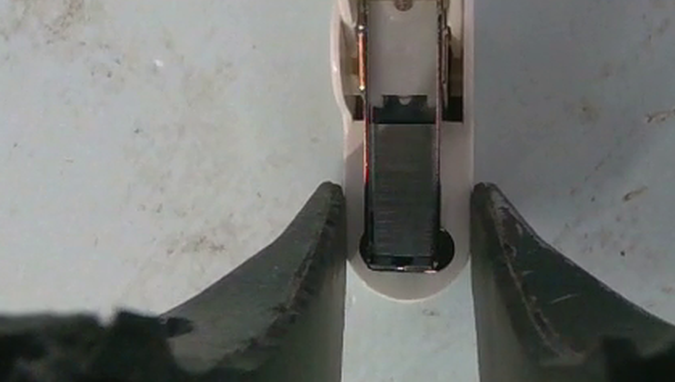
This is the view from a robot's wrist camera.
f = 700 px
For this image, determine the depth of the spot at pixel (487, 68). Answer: Roughly 14.8 centimeters.
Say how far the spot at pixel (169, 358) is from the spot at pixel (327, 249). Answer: Roughly 6.7 centimeters.
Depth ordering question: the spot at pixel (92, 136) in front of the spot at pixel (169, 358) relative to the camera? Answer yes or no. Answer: No
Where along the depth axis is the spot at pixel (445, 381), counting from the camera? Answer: About 15.6 centimeters.
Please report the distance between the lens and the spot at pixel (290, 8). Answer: 15.5 centimeters or so.
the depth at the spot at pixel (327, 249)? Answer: That's 11.0 centimeters.
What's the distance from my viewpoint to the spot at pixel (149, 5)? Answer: That's 16.1 centimeters.
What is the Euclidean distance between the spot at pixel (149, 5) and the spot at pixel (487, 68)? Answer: About 7.8 centimeters.
